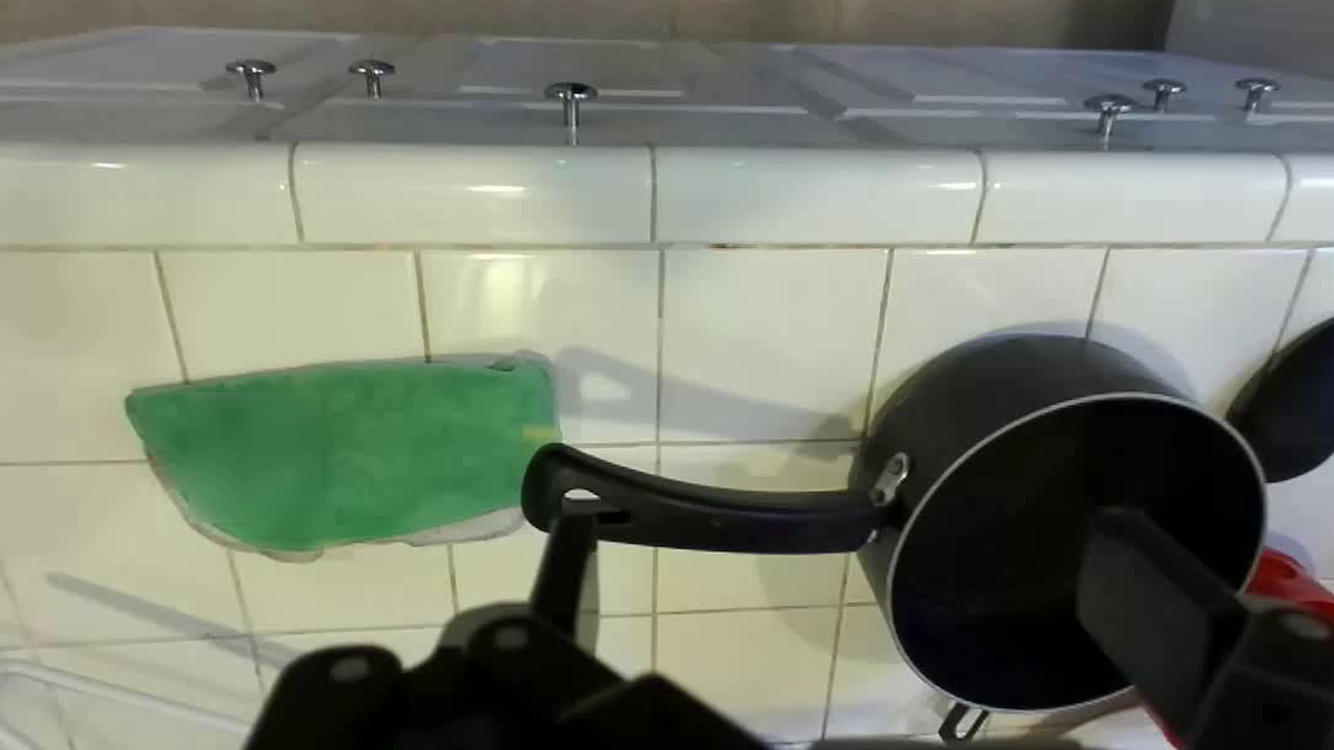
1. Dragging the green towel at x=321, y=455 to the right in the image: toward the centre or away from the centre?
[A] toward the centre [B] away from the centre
[A] toward the centre
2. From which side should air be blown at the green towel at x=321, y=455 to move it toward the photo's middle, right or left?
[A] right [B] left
[B] left
